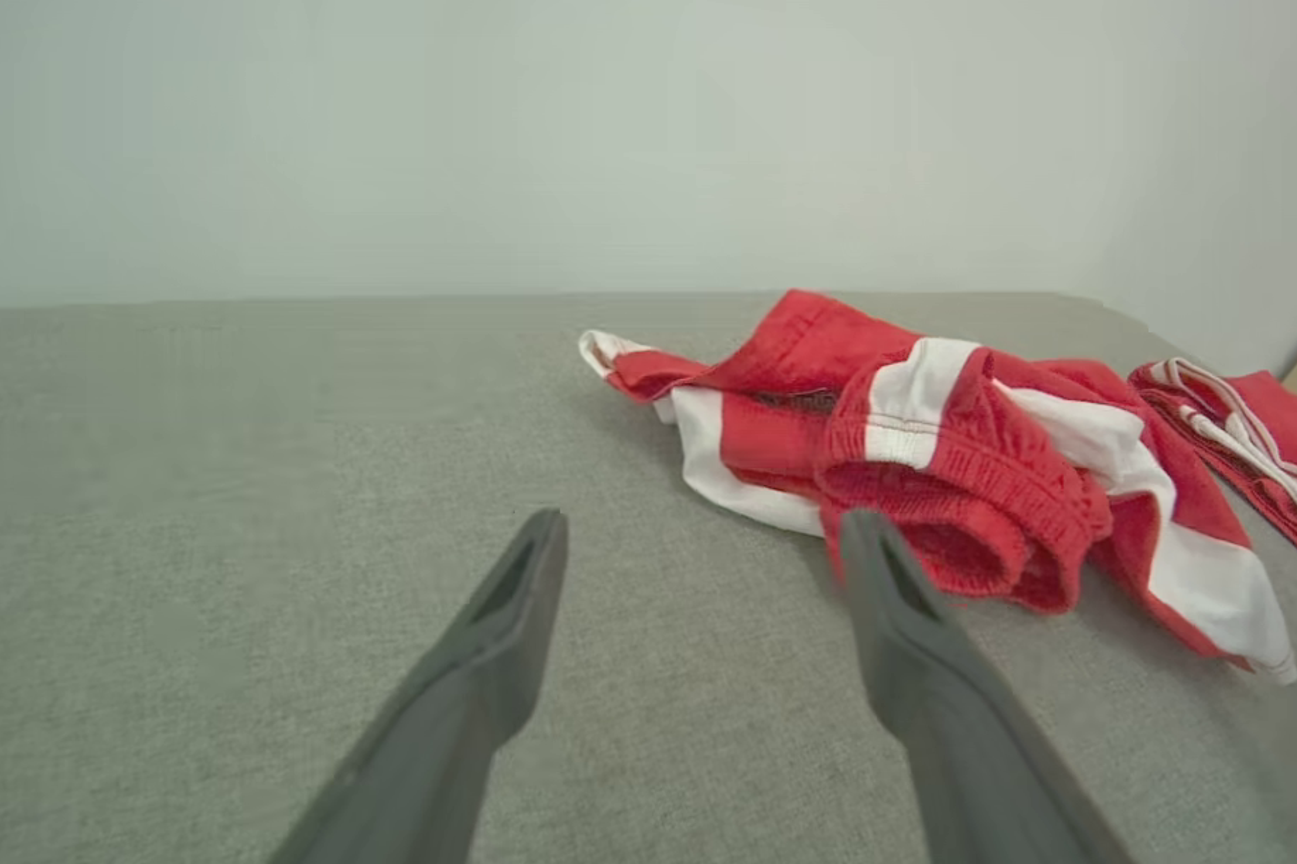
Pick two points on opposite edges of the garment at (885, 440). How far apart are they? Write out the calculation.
True size ≈ 26.7 cm
Edges: (584, 358), (1245, 538)
Apparent size = √((1245 - 584)² + (538 - 358)²) = 685 px
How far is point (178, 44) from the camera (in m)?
0.396
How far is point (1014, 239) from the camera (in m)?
0.759
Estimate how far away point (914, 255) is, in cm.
72.1
